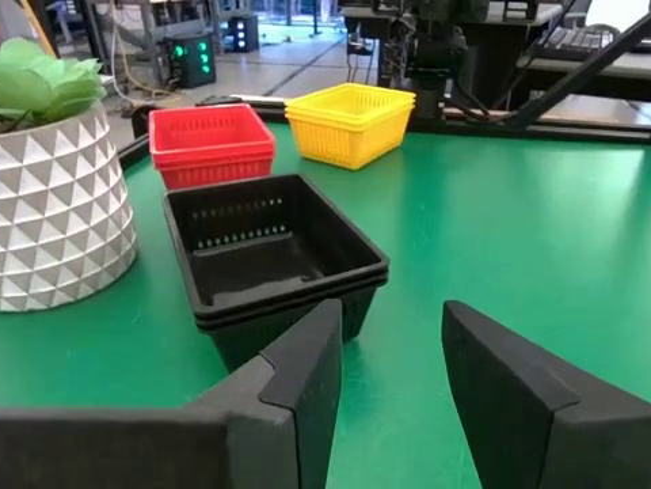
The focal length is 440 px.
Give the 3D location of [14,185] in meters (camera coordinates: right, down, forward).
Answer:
(-0.192, -0.036, 0.282)

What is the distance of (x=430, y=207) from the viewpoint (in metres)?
0.465

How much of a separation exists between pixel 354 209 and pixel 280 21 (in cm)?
626.8

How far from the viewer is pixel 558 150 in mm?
612

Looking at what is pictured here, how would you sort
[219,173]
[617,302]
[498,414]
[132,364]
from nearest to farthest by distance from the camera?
[498,414] < [132,364] < [617,302] < [219,173]

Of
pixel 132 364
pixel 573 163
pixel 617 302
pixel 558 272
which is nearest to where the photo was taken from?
pixel 132 364

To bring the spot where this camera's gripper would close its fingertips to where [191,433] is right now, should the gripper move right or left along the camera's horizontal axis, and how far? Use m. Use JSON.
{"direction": "left", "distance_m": 0.028}

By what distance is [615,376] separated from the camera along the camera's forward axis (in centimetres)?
25.8

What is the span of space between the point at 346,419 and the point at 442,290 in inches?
5.54

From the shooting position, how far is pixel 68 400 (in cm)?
26.1

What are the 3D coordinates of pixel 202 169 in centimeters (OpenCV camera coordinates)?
(-11.5, -7.1, 42.1)

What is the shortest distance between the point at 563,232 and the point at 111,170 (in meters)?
0.400

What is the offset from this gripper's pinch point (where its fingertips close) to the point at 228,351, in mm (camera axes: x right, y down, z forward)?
(-73, 42, 149)

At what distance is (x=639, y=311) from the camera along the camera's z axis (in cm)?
31.0

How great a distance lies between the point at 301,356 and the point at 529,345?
0.040 meters

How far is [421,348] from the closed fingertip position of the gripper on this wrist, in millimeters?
190

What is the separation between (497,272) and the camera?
0.358 meters

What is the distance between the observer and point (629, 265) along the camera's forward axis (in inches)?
14.26

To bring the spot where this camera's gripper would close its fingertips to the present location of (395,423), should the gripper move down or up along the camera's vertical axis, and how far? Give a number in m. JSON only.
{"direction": "down", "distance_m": 0.078}

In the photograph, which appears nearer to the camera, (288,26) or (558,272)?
(558,272)

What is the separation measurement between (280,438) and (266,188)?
329mm

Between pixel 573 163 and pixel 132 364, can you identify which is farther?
pixel 573 163

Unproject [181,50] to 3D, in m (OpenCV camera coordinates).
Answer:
(-1.508, -2.029, 4.700)

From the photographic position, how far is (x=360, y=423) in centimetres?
23.9

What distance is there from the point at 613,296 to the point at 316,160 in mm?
380

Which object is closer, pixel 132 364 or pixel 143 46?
pixel 132 364

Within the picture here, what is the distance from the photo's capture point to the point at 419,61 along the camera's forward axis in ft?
2.081
